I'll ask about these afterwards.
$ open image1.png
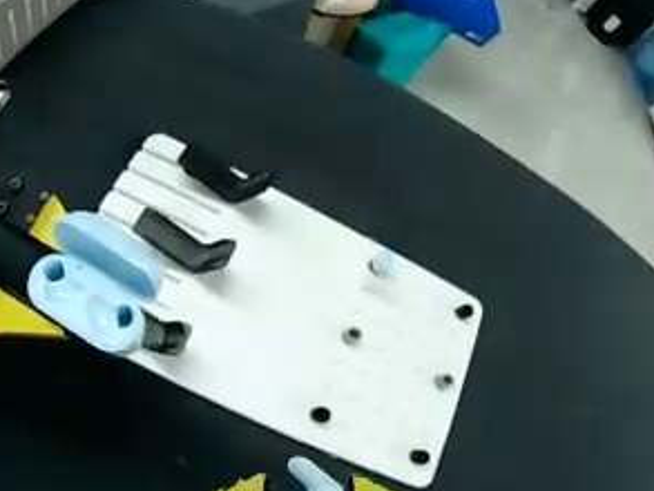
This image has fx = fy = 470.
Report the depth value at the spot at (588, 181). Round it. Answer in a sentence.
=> It's 177 centimetres away.
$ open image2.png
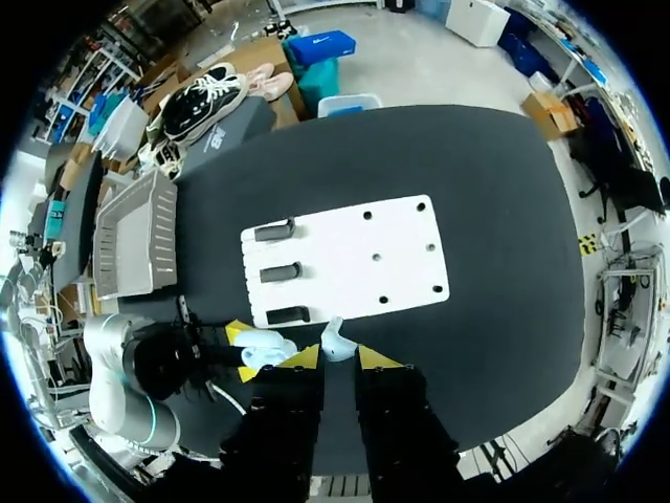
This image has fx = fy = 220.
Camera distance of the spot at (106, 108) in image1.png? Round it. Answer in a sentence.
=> The depth is 35 centimetres.
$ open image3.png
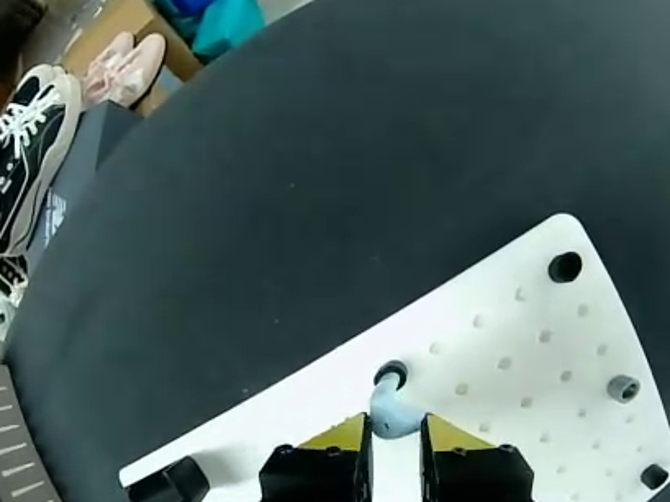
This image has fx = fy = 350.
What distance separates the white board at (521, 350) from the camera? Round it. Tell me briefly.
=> 12 centimetres.
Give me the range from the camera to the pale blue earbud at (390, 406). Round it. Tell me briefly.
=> Roughly 9 centimetres.
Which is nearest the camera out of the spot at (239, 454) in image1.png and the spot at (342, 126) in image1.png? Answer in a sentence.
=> The spot at (239, 454) in image1.png is nearer the lens.
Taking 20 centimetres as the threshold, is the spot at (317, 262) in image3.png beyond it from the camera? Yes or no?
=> No.
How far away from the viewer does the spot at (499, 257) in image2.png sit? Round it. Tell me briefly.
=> Roughly 29 centimetres from the viewpoint.
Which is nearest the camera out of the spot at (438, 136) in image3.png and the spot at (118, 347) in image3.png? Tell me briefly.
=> Should be the spot at (438, 136) in image3.png.
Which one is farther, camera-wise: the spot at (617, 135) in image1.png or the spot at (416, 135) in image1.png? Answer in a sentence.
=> The spot at (617, 135) in image1.png is farther.
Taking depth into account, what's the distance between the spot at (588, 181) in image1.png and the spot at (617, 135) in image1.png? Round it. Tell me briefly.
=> Best guess: 53 centimetres.
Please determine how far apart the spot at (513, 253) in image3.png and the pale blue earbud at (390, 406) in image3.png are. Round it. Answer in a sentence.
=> That's roughly 8 centimetres.
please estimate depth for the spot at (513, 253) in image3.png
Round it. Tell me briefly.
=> Maybe 12 centimetres.
